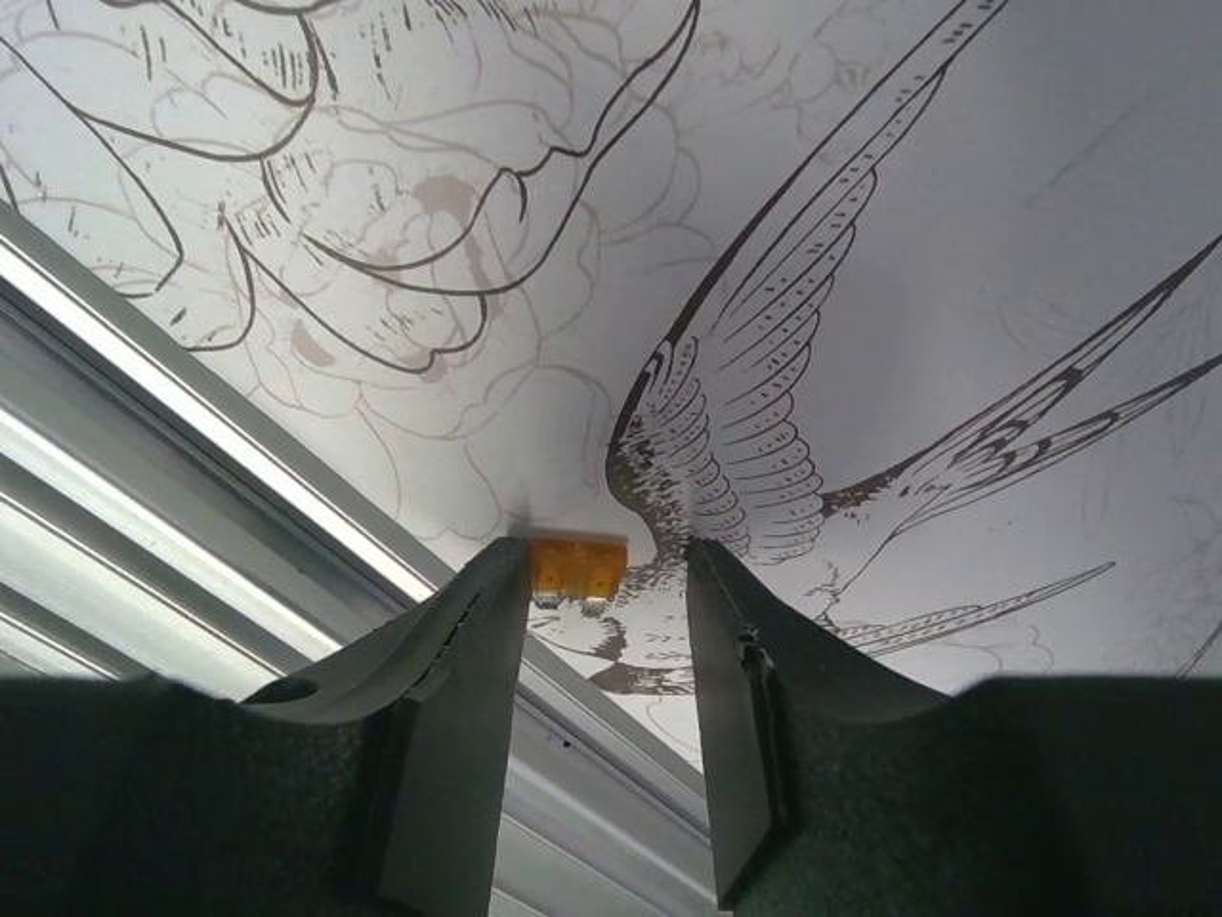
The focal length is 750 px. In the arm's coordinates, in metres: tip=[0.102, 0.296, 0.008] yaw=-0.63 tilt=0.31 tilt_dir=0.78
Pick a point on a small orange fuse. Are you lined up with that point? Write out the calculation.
Small orange fuse: pixel (577, 568)
Going straight down, the gripper lands at: (588, 551)
Gap right in the image ≈ -0.002 m
Gap up in the image ≈ -0.004 m
Image right, in the arm's axes = (cos(yaw), sin(yaw)) = (cos(-0.63), sin(-0.63)) = (0.808, -0.589)
Image up, in the arm's axes = (-sin(yaw), cos(yaw)) = (0.589, 0.808)
Move = gap right · image right + gap up · image up = -0.002 · (0.808, -0.589) + (-0.004) · (0.589, 0.808) = (-0.004, -0.002) m
Goal = tip + move = (0.102, 0.296) + (-0.004, -0.002) = (0.098, 0.294) m
Length of the move = √((-0.004)² + (-0.002)²) = 0.004 m
Lined up (within 0.02 m)? 0.004 < 0.02, so yes
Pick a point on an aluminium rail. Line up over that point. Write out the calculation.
Aluminium rail: pixel (230, 402)
Going straight down, the gripper lands at: (588, 551)
Gap right in the image ≈ -0.061 m
Gap up in the image ≈ 0.035 m
Image right, in the arm's axes = (cos(yaw), sin(yaw)) = (cos(-0.63), sin(-0.63)) = (0.808, -0.589)
Image up, in the arm's axes = (-sin(yaw), cos(yaw)) = (0.589, 0.808)
Move = gap right · image right + gap up · image up = -0.061 · (0.808, -0.589) + 0.035 · (0.589, 0.808) = (-0.029, 0.064) m
Goal = tip + move = (0.102, 0.296) + (-0.029, 0.064) = (0.073, 0.360) m
Length of the move = √((-0.029)² + 0.064²) = 0.070 m
Lined up before the move (within 0.02 m)? 0.070 ≥ 0.02, so no
